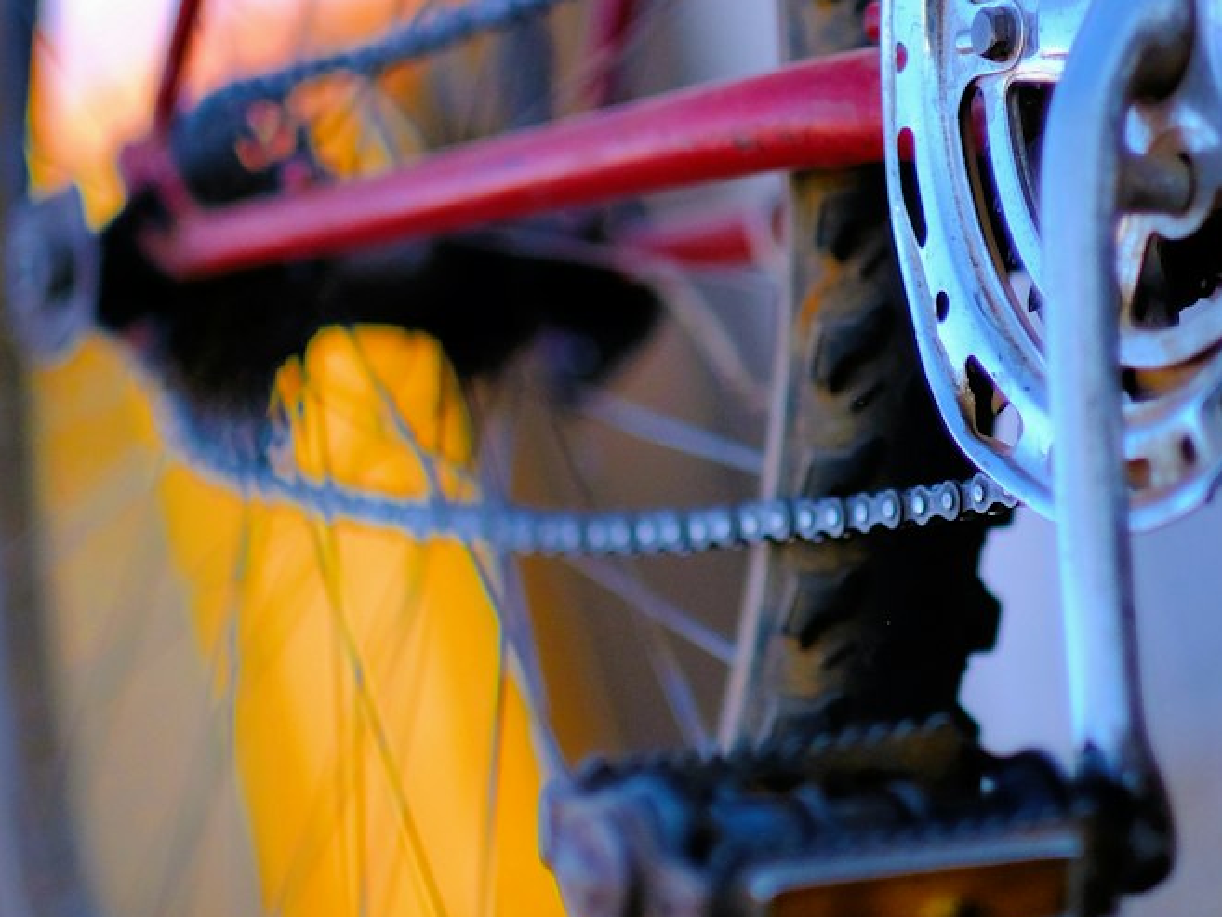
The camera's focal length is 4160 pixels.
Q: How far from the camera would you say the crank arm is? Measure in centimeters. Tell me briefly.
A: Its depth is about 78.2 cm.
